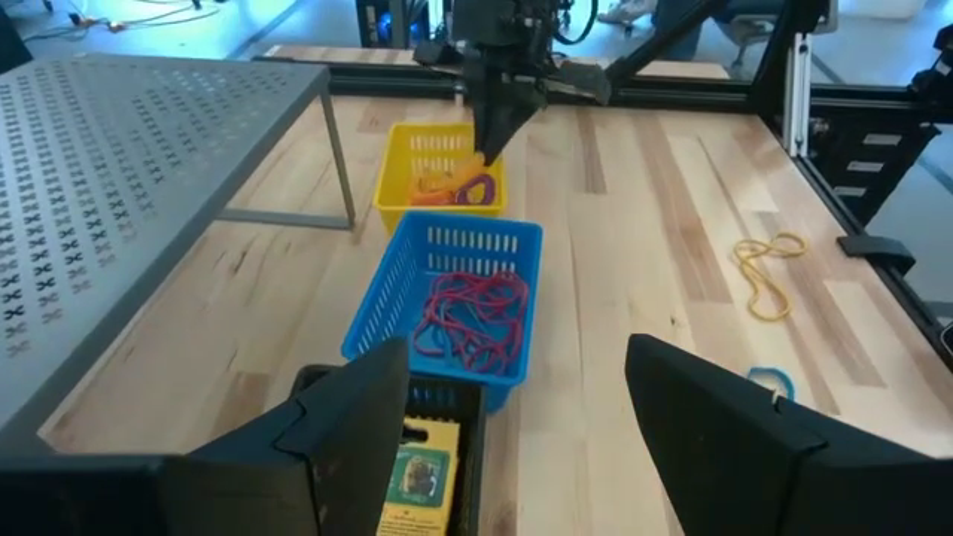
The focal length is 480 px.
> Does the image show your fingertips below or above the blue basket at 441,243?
below
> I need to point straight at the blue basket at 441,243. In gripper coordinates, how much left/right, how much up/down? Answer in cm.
left by 4.3 cm, down by 6.0 cm
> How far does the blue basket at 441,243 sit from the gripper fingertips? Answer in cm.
30.3 cm
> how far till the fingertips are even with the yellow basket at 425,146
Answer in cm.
43.4 cm
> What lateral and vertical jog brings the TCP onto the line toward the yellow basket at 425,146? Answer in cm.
left by 7.0 cm, up by 0.6 cm
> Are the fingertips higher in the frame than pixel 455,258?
no
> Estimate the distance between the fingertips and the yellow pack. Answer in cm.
20.1 cm
